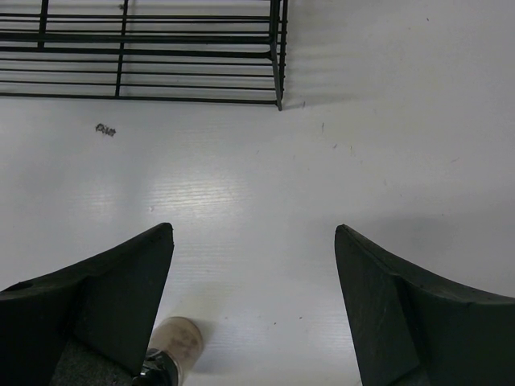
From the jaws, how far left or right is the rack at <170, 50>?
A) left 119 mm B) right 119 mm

A)

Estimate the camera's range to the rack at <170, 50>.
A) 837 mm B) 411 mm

B)

